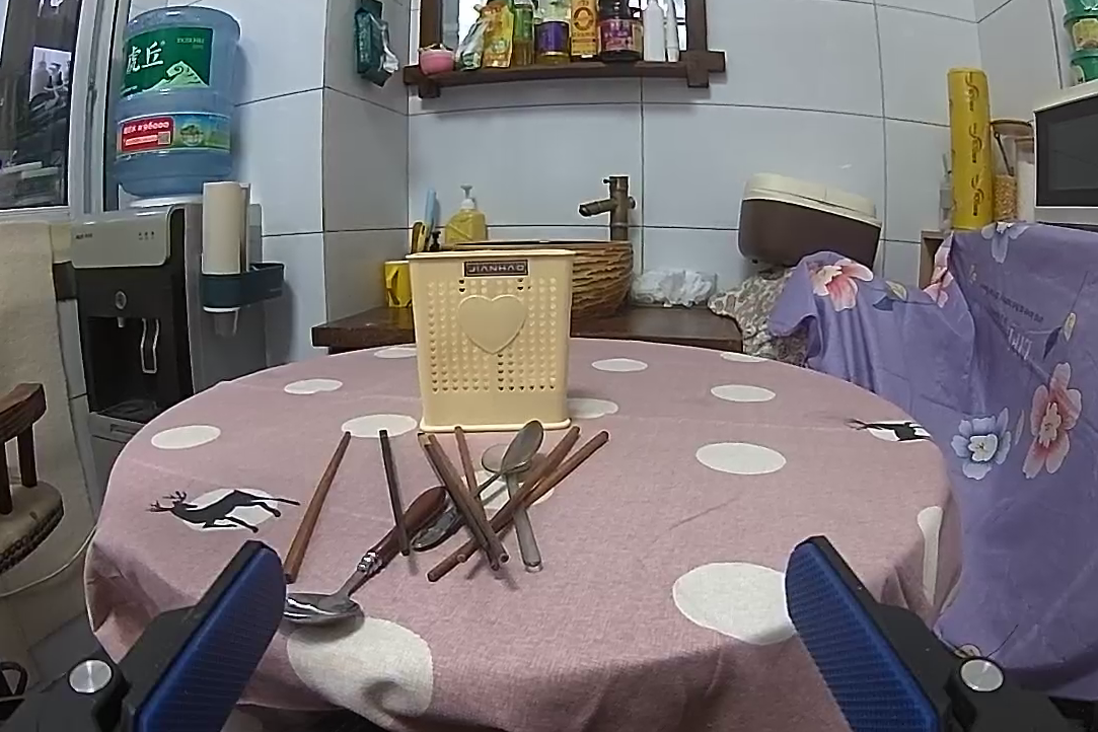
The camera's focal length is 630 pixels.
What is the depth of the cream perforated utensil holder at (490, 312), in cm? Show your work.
Real size ≈ 13.0 cm
Edge pixels: (416, 339), (569, 339)
Apparent size = 569 - 416 = 153 px
Depth = focal length × real size / apparent size = 630 × 13.0 / 153 = 53.5 cm
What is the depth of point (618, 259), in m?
1.14
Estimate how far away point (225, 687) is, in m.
0.08
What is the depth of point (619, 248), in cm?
114.0
